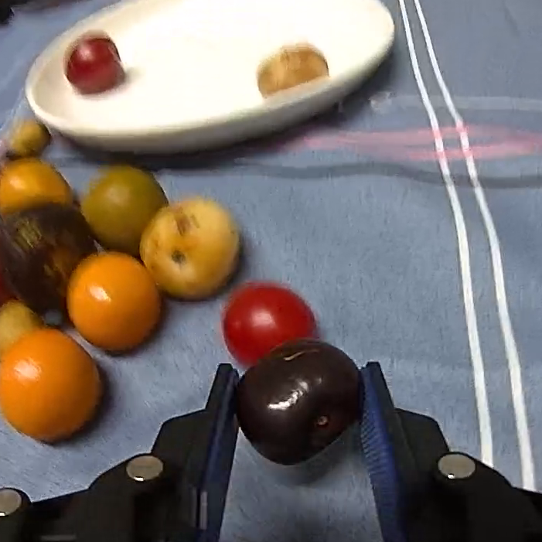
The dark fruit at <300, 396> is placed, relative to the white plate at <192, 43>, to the right in this shot.
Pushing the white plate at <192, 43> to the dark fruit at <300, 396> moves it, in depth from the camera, closer
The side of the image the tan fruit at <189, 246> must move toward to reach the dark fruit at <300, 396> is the right.
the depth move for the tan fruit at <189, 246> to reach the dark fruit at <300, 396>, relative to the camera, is closer
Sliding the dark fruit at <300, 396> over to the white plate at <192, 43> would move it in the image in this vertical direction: up.
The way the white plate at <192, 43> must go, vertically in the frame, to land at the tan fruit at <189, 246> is down.
